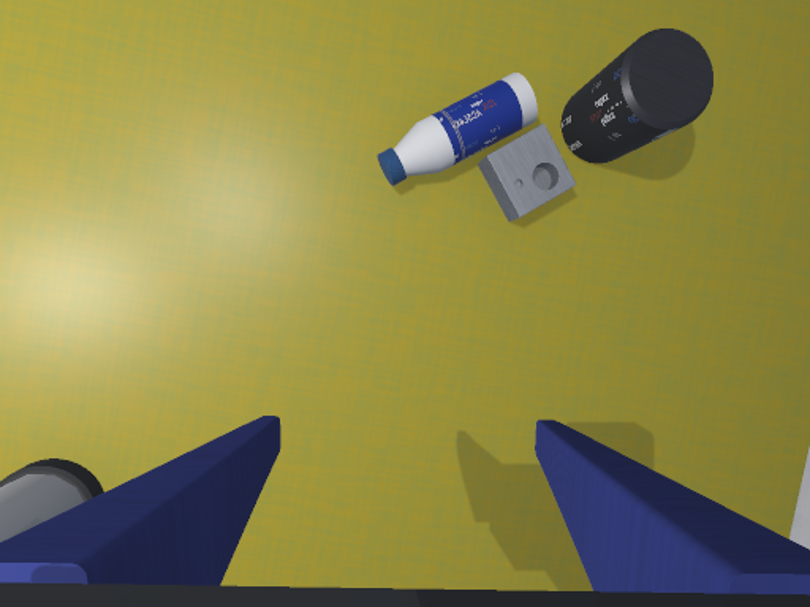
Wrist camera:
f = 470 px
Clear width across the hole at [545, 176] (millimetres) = 25
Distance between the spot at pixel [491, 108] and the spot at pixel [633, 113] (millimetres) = 111
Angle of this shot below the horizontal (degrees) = 84
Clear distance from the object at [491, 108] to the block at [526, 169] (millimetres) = 6
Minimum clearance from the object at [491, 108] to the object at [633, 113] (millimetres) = 34
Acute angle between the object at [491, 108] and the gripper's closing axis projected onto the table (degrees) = 29
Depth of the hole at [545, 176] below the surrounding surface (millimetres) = 17
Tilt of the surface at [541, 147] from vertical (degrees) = 90
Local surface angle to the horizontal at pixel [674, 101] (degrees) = 0
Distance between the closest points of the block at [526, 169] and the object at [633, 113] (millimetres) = 24
